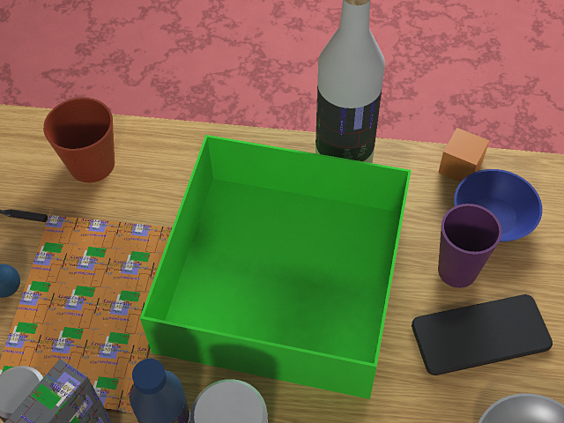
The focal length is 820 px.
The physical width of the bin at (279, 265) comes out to 27.1 centimetres.
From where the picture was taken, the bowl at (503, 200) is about 104.9 centimetres away.
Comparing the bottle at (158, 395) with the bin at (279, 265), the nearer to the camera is the bottle.
